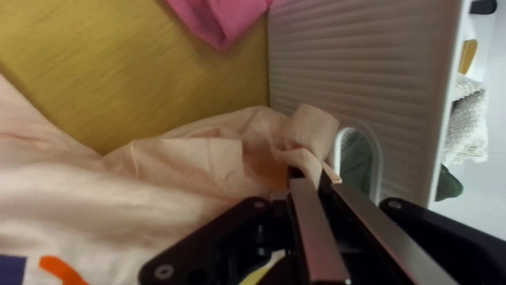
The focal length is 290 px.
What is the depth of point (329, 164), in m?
0.170
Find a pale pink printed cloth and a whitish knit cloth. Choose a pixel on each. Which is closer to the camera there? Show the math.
Pale pink printed cloth: at (97, 210), depth: about 16.8 cm
Whitish knit cloth: at (466, 145), depth: about 30.9 cm
Compare the depths: 16.8 < 30.9
Closer to the camera: pale pink printed cloth
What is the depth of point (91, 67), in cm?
19.0
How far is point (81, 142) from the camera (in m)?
0.200
